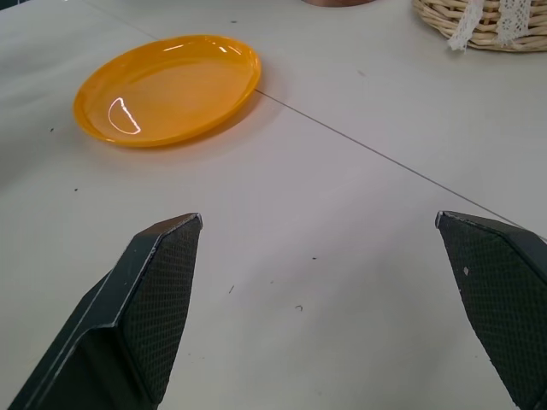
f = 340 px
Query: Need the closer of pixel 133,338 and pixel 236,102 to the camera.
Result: Pixel 133,338
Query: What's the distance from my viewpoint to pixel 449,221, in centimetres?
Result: About 9.7 centimeters
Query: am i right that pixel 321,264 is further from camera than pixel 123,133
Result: Nope
